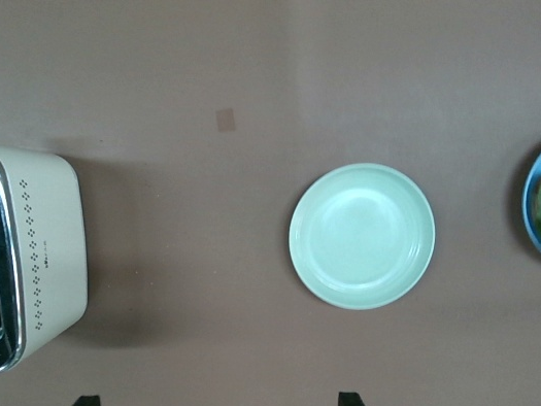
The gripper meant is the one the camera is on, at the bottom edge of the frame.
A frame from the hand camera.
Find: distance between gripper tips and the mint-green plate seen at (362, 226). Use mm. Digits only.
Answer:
439
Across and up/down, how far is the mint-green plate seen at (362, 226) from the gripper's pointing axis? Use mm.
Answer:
right by 170, up by 63
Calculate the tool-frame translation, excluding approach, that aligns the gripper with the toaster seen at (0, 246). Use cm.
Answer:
left by 23.8, up by 4.6
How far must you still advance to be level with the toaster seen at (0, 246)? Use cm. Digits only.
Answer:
23.8
